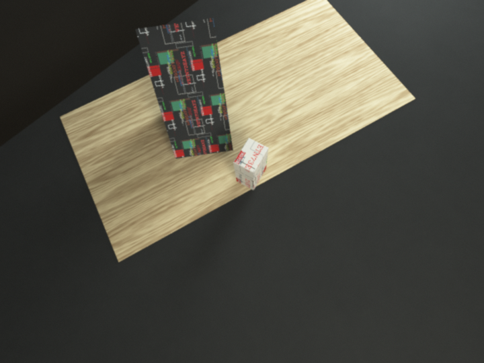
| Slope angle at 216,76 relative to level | 59 degrees |
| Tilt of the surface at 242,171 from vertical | 1 degree |
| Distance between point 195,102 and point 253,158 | 5 inches |
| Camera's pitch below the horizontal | 71 degrees |
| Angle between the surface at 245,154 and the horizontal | 0 degrees |
